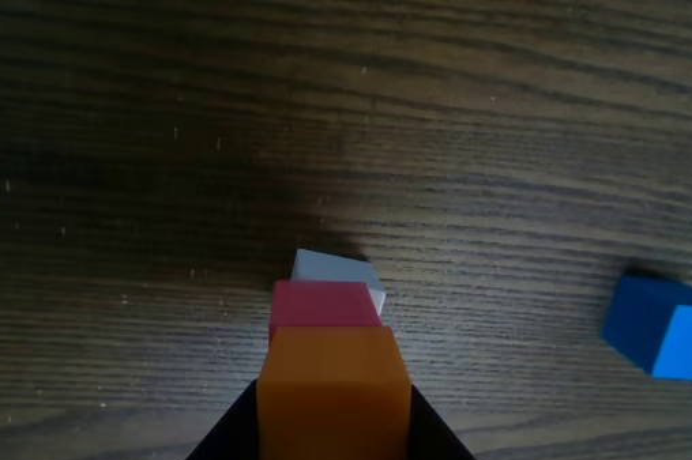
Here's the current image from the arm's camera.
Input: How much do the fingers need to go left or right to get in line with the red cube at x=324, y=305?
Output: 0.1 in left
Input: In which lateral direction, left or right, does the blue cube at x=674, y=324 sit relative to the gripper?
1) right 2) left
Output: 1
Input: Give the sideways, vertical and forward/back distances from the fingertips to the orange cube at x=334, y=395.
Output: 0.1 in right, 0.7 in up and 0.5 in back
Input: Is the white cube at x=341, y=267 inside 4 in of the manipulator's finger tips?
1) No 2) Yes
Output: 2
Input: Along the gripper's pointing direction, would the blue cube at x=674, y=324 lie beyond a 1 in advance?
1) Yes 2) No
Output: 1
